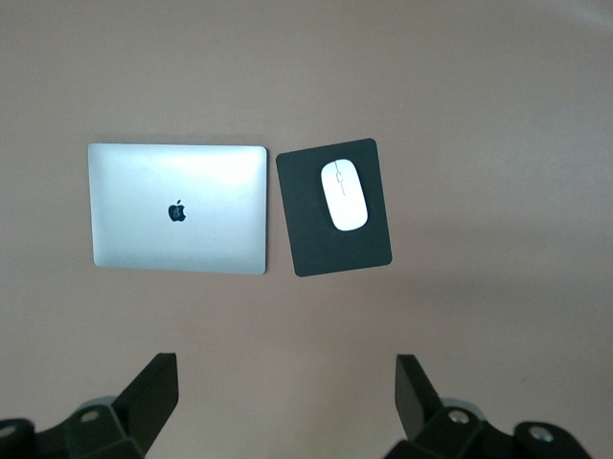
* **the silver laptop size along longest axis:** 30.5 centimetres.
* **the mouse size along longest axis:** 11.5 centimetres.
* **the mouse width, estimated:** 5.9 centimetres.
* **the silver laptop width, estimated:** 21.1 centimetres.
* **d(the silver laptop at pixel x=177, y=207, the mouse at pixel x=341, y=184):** 27.6 centimetres.
